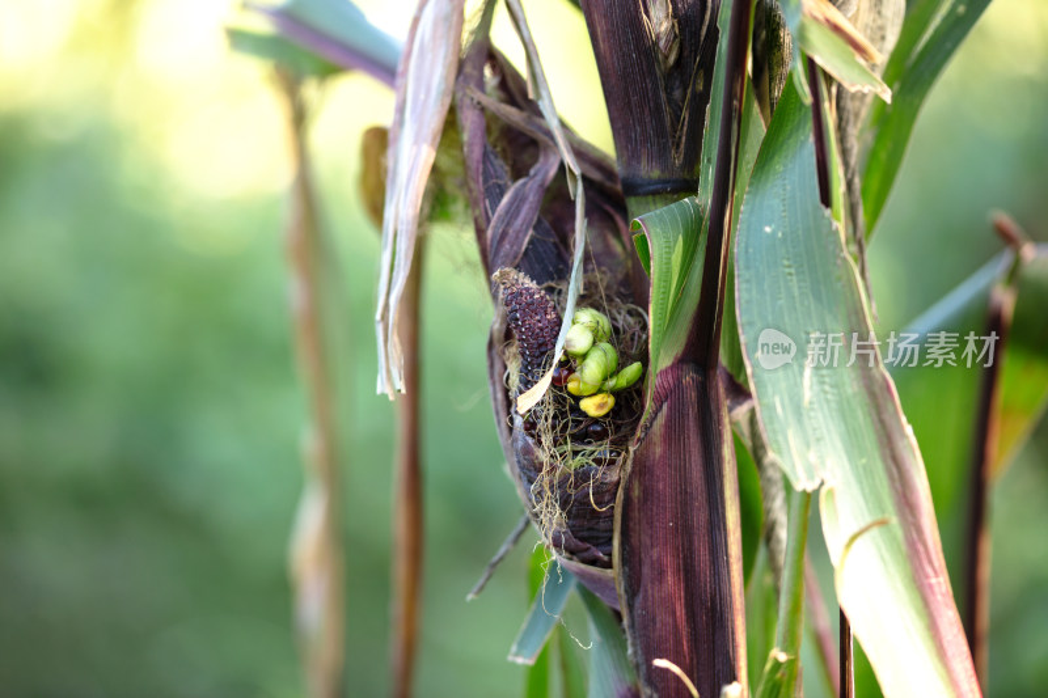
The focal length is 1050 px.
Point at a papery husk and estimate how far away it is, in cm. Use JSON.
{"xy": [542, 256], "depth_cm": 27.0}
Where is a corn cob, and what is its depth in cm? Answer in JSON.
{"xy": [529, 322], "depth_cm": 24.5}
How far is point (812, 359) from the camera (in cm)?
21.9
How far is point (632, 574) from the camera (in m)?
0.244
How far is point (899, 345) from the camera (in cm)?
35.8
